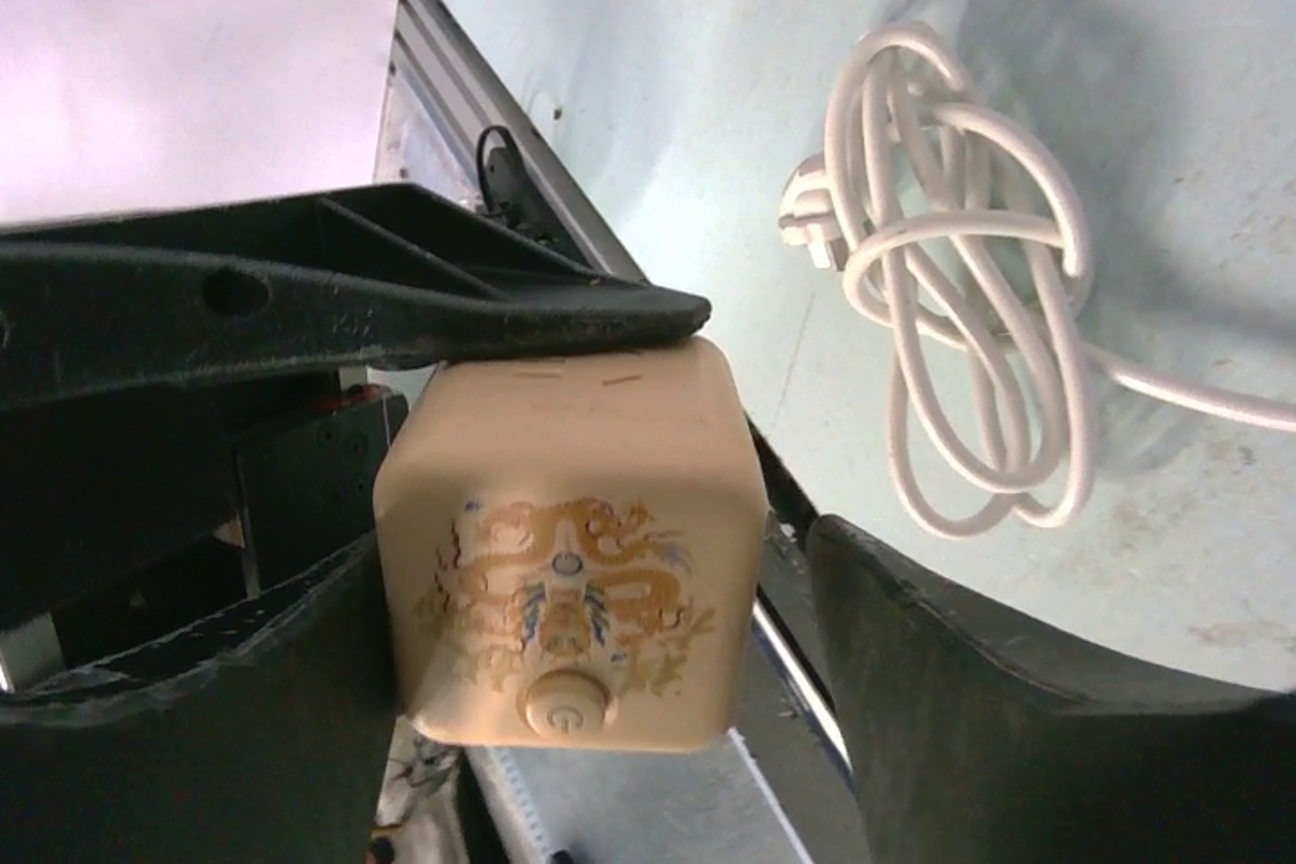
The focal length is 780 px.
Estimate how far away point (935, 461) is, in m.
0.30
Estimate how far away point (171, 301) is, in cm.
11.3
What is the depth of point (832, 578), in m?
0.14
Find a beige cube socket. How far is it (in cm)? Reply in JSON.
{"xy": [569, 495], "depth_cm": 10.6}
